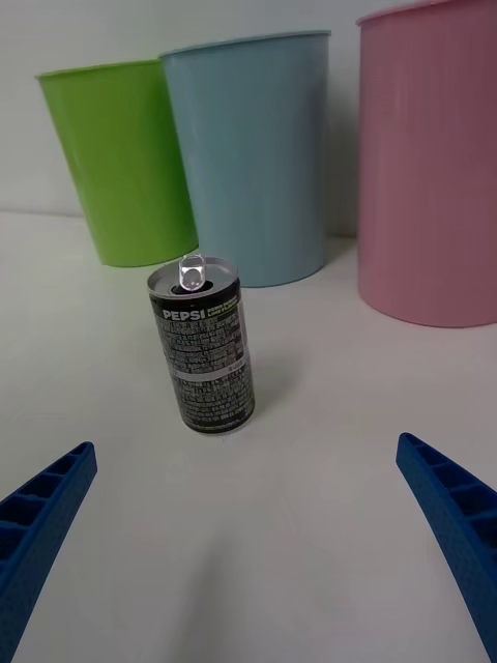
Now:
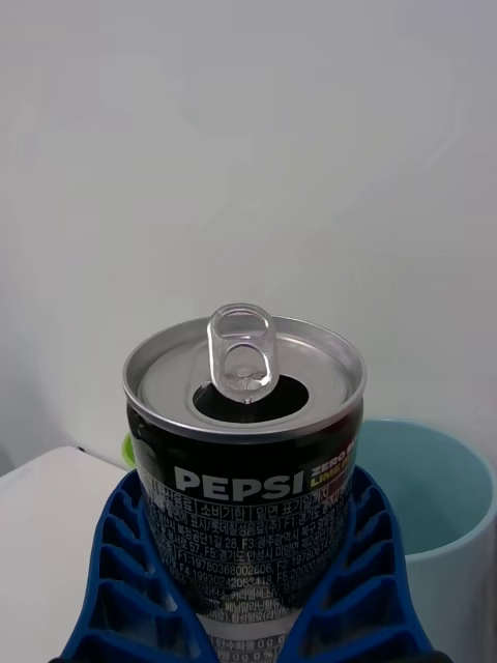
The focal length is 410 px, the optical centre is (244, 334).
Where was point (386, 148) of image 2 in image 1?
out of view
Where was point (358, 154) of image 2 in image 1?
out of view
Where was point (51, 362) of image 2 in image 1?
out of view
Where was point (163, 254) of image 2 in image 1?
out of view
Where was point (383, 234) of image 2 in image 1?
out of view
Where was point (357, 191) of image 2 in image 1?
out of view
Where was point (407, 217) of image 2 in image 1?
out of view
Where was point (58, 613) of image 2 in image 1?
out of view
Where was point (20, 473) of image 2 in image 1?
out of view
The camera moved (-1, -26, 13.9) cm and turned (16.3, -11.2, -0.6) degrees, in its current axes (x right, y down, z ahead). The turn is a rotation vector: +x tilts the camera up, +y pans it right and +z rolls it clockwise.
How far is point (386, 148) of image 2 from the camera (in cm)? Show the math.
In image 1: out of view, so can't triangulate
Depth ≈ 31.6 cm
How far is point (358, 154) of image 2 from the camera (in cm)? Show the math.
In image 1: out of view, so can't triangulate
Depth ≈ 33.1 cm
